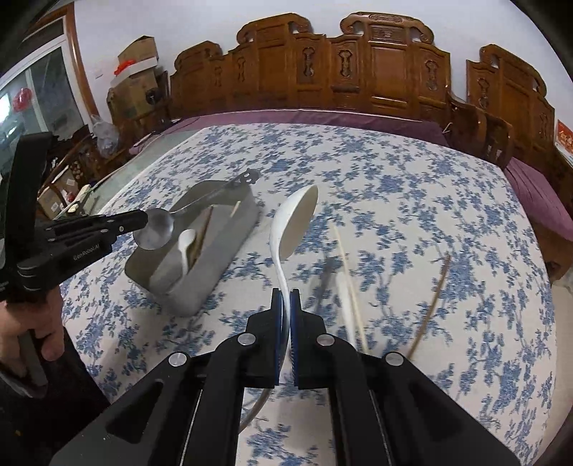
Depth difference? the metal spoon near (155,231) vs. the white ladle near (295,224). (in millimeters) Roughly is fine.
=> 56 mm
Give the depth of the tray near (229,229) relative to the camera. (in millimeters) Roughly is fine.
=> 280 mm
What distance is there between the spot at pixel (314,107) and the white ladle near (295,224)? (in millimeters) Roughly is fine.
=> 1243 mm
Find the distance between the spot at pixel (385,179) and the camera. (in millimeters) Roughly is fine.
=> 380 mm
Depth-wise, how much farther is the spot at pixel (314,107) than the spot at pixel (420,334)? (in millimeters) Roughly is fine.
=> 921 mm
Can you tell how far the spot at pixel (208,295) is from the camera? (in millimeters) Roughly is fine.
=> 264 mm
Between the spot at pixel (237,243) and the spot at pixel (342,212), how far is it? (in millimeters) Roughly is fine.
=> 165 mm
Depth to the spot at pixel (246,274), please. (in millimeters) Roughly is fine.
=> 282 mm
